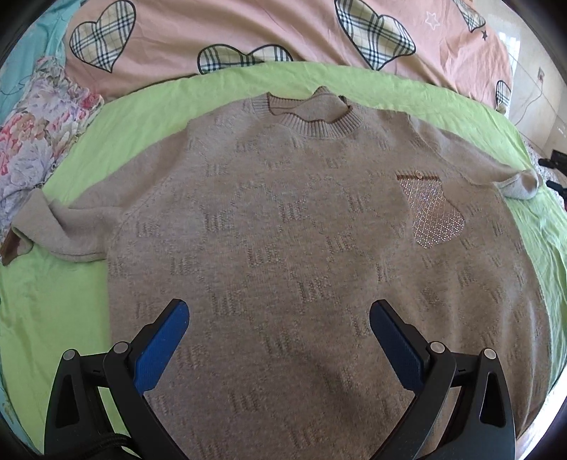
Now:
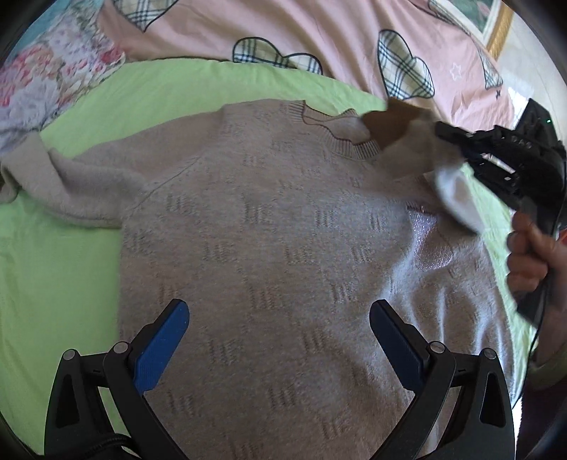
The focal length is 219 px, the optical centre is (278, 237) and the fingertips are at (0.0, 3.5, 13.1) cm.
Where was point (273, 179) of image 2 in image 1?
[233, 183]
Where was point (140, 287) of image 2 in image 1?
[122, 305]
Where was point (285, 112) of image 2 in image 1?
[249, 110]
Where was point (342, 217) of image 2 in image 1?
[312, 205]
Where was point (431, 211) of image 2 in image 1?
[431, 175]
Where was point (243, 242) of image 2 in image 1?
[205, 252]
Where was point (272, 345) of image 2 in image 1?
[233, 351]
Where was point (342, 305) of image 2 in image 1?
[313, 303]
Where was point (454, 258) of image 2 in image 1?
[466, 225]
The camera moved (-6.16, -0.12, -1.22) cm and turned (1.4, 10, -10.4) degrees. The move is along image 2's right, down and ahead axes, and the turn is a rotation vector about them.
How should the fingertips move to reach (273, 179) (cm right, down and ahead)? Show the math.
Same point in image 1: (233, 183)
Lens distortion: small
Corrected for the turn = (233, 183) rotated by (-1.4, -10, 10.4) degrees = (203, 175)
Disparity in x = 203 - 273 = -70 px
Pixels from centre = 203 - 278 = -75 px
Depth = (focal length * move right - pixels from centre * move ahead) / disparity = (219 * (-6.16) - (-75) * (-1.22)) / (-70) = (-1349.04 - 91.5) / (-70) = -1440.54 / (-70) = 20.6 cm
Right of the camera: about -0.5 cm
Down from the camera: about -5.7 cm
Offset = (right, down, depth) - fingertips = (-0.5, -5.7, 20.6) - (0.0, 3.5, 13.1) = (-0.5, -9.2, 7.5) cm
Between the fingers? no
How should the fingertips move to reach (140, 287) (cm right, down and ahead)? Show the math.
Same point in image 1: (122, 305)
Lens distortion: too large to triangulate
Estimated depth: about 12.3 cm
Right of the camera: about -9.3 cm
Down from the camera: about 3.3 cm
Offset = (right, down, depth) - fingertips = (-9.3, 3.3, 12.3) - (0.0, 3.5, 13.1) = (-9.3, -0.2, -0.8) cm
Between the fingers? no
